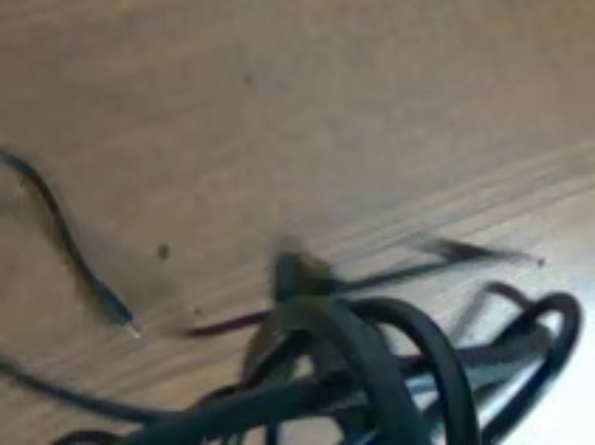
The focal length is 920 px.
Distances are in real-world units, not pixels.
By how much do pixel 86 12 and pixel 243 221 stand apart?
11.3cm

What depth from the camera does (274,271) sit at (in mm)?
441

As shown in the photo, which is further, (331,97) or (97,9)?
(331,97)

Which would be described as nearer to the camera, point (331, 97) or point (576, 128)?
point (331, 97)

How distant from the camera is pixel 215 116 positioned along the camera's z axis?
1.432 ft

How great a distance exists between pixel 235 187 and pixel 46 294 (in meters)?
0.094

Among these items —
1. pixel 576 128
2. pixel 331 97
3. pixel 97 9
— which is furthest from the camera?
pixel 576 128

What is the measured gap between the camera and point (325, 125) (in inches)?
17.97

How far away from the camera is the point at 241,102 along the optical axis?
1.449 feet

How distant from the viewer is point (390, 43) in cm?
47.4

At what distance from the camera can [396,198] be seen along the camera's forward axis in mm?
468

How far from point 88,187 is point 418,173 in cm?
16.2

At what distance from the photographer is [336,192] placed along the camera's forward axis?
1.497 feet

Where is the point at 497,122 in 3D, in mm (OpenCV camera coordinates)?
(110, -55, 495)

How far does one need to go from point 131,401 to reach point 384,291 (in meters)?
0.131

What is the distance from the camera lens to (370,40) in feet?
1.542

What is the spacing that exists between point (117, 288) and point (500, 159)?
0.213 metres

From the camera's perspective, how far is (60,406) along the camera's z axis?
402 millimetres

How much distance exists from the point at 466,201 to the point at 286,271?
0.355ft

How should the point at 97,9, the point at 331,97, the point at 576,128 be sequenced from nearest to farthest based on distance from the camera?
the point at 97,9
the point at 331,97
the point at 576,128

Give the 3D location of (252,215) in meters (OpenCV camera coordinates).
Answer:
(-0.019, -0.003, 0.439)

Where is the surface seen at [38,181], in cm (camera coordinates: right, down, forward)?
(-10.5, -1.7, 40.5)
